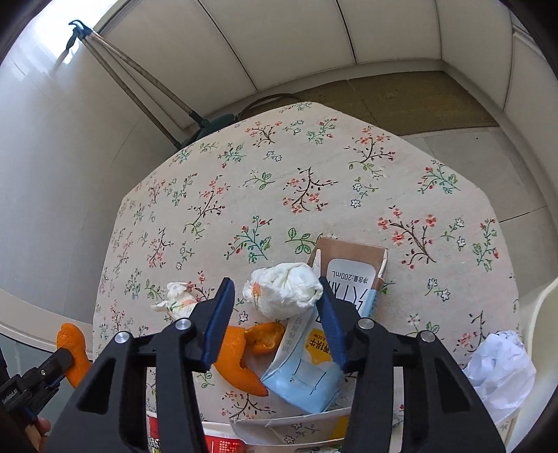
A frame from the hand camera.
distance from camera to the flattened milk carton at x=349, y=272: 13 cm
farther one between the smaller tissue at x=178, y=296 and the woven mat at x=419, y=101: The woven mat
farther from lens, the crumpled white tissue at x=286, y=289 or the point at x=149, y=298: The point at x=149, y=298
